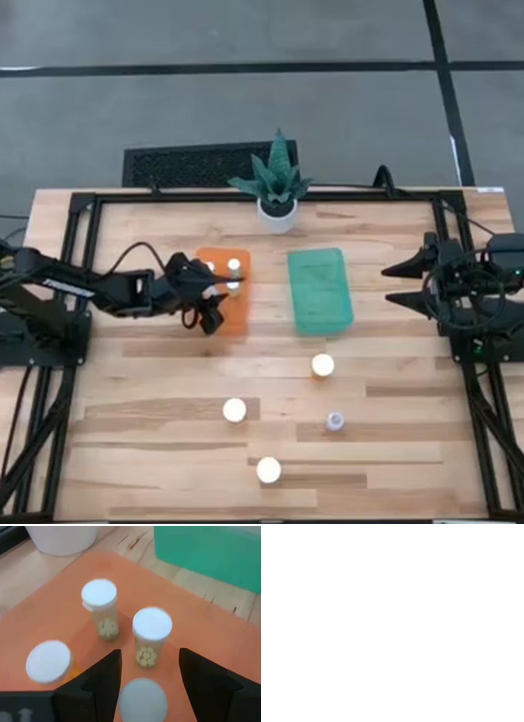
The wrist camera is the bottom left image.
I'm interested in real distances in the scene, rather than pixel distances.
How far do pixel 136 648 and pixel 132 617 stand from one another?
0.199 ft

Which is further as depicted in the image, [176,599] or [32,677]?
[176,599]

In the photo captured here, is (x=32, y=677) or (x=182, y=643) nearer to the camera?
(x=32, y=677)

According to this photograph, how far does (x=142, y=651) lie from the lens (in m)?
0.135

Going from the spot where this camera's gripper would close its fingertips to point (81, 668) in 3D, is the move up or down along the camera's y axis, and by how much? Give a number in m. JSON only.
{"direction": "down", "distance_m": 0.022}

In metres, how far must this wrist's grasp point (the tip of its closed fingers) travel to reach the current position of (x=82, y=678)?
0.051

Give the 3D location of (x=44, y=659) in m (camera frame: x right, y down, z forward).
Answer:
(-0.050, 0.021, 0.103)

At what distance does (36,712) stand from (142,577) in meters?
0.210

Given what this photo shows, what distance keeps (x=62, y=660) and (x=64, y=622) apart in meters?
0.100

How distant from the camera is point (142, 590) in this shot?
216mm

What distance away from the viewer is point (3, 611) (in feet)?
0.667

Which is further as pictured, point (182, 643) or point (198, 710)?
point (182, 643)

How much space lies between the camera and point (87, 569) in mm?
237

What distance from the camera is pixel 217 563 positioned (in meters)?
0.206

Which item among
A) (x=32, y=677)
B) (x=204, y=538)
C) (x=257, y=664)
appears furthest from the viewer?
(x=204, y=538)

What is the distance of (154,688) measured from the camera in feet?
0.312

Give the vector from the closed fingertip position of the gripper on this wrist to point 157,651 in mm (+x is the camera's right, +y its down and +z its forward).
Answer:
(9, 1, 26)

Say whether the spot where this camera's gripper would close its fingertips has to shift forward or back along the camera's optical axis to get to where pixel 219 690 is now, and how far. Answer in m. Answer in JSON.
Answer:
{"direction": "back", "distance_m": 0.047}

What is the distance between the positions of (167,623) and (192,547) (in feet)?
0.440

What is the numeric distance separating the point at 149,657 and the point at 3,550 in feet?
0.862

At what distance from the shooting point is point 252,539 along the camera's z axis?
16.7 centimetres

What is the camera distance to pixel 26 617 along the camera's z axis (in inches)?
7.82

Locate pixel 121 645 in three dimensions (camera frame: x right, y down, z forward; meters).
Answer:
(-0.008, 0.022, 0.177)

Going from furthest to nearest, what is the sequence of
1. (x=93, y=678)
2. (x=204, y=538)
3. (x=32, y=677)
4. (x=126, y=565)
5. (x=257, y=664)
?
1. (x=126, y=565)
2. (x=204, y=538)
3. (x=257, y=664)
4. (x=32, y=677)
5. (x=93, y=678)

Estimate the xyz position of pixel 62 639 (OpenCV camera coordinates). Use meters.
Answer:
(-0.070, 0.016, 0.182)

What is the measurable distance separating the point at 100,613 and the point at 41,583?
13.3 centimetres

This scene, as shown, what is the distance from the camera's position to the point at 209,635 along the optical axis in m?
0.184
